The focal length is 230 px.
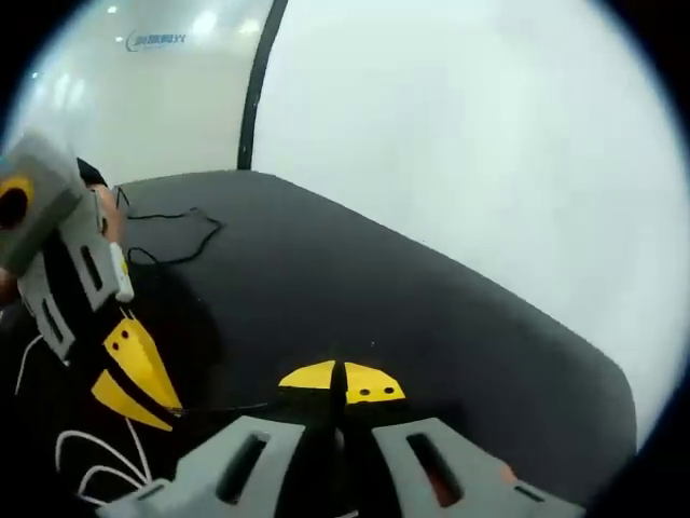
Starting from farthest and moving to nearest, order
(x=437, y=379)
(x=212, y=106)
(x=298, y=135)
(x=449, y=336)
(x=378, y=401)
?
(x=212, y=106) → (x=298, y=135) → (x=449, y=336) → (x=437, y=379) → (x=378, y=401)

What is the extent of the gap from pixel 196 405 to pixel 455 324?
0.687 ft

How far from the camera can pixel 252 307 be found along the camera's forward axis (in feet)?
0.536

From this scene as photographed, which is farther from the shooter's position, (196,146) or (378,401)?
(196,146)

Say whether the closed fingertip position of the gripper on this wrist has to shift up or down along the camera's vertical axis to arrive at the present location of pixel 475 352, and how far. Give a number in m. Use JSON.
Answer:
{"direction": "down", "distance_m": 0.023}

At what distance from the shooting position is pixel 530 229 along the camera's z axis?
22.5 centimetres

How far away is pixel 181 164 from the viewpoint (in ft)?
1.965

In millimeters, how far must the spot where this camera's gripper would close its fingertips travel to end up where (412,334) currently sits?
59

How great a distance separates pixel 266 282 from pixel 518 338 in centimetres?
25.6

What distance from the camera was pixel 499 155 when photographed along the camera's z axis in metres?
0.232

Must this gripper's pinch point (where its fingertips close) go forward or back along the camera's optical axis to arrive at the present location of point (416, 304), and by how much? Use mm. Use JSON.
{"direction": "forward", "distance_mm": 76}

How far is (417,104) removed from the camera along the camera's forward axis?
291 mm

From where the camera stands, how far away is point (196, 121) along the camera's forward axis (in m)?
0.559

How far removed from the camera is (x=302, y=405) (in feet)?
0.215

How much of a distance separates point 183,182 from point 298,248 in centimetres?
46.5

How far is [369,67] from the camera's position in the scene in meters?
0.325

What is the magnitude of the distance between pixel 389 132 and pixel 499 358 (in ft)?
1.193

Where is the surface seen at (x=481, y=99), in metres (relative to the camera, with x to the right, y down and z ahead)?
(0.197, -0.230, 0.221)

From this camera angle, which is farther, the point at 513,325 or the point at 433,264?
the point at 433,264

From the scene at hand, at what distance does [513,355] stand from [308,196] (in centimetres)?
45.3

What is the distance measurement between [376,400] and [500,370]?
0.456 feet

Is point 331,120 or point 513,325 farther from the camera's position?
point 331,120

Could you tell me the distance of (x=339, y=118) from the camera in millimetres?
405

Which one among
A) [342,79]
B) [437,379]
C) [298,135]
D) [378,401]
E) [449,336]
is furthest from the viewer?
[298,135]

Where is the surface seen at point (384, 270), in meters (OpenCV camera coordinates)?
(0.045, 0.013, 0.253)

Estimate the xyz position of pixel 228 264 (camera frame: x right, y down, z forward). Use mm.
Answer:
(-116, 6, 204)

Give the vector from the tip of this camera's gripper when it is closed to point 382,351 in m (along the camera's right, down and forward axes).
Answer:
(0.015, 0.010, 0.021)
